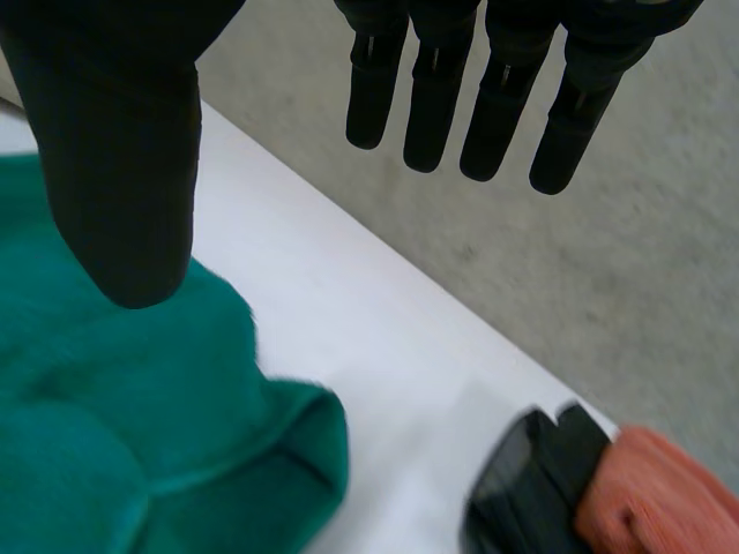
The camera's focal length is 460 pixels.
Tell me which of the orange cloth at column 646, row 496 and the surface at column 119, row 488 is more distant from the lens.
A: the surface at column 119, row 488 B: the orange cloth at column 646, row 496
B

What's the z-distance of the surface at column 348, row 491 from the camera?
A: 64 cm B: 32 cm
B

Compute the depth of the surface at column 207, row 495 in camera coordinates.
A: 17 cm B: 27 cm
B

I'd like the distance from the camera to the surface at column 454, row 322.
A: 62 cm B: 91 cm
A

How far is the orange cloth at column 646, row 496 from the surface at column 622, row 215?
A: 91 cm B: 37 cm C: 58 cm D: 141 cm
B

